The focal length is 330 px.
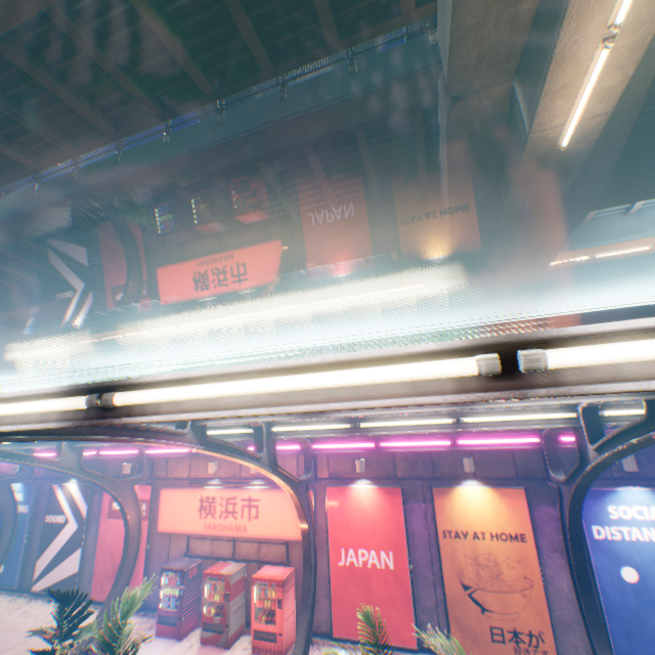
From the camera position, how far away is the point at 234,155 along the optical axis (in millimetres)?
11422

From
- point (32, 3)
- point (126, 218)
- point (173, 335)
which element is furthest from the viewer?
point (173, 335)

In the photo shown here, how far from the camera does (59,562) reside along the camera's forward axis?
14344mm

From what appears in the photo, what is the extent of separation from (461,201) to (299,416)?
8.66 metres

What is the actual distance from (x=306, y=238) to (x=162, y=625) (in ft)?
49.1

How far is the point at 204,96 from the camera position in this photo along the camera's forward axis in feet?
29.3

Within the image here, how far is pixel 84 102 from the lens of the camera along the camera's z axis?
29.8ft

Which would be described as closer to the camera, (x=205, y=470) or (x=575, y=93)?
(x=575, y=93)

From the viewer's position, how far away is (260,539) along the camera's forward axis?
11.9 m

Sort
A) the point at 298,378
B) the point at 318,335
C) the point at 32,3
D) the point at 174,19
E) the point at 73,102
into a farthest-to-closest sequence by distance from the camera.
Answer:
the point at 318,335
the point at 73,102
the point at 174,19
the point at 32,3
the point at 298,378

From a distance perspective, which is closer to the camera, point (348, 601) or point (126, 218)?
point (348, 601)

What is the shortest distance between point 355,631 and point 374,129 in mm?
15778

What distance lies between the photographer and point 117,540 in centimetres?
1370

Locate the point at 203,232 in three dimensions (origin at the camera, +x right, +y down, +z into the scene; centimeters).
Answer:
(-578, -440, 1522)

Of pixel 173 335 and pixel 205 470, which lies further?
pixel 173 335

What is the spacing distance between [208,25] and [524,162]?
26.5 ft

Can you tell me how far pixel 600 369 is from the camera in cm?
132

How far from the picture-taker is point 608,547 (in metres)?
8.79

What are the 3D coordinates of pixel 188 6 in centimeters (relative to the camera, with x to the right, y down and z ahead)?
(-305, -706, 721)

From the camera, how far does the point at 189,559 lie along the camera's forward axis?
40.3 ft

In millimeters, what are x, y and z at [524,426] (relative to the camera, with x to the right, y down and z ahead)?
(4110, 2060, 6832)

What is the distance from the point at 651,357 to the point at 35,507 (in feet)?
74.8

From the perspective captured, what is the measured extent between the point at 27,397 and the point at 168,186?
1191cm
